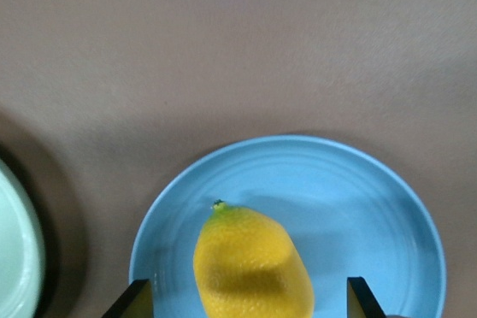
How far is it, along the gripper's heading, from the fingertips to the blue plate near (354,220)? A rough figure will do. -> ~5 cm
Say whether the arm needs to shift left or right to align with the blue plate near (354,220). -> right
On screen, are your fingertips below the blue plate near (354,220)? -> yes
